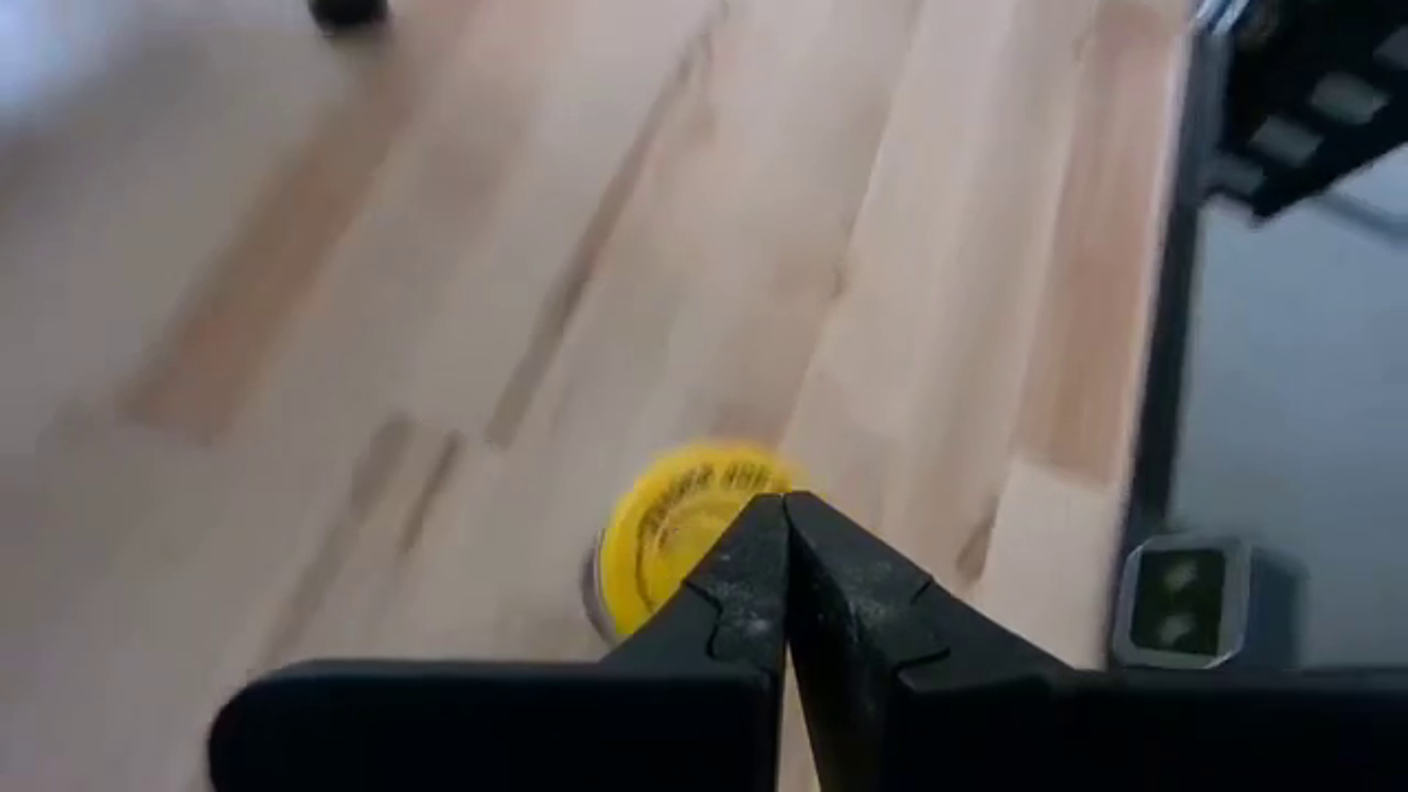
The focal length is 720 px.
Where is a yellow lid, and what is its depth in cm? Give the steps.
Position in the image: (683, 504)
Opposite edges: (599, 588), (753, 448)
Apparent size = √((753 - 599)² + (588 - 448)²) = 208 px
Physical size ≈ 4.2 cm
Depth = focal length × physical size / apparent size = 720 × 4.2 / 208 = 14.5 cm
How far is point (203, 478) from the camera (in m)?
0.223
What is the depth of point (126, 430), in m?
0.222
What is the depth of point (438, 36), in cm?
28.6
